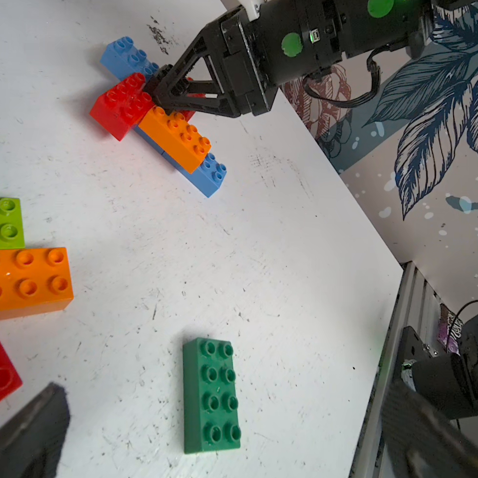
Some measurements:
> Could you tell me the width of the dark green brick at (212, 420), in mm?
That'd be about 35 millimetres.
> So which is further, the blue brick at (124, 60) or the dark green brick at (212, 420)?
I'd go with the blue brick.
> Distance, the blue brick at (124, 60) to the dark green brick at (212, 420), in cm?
They're about 29.2 centimetres apart.
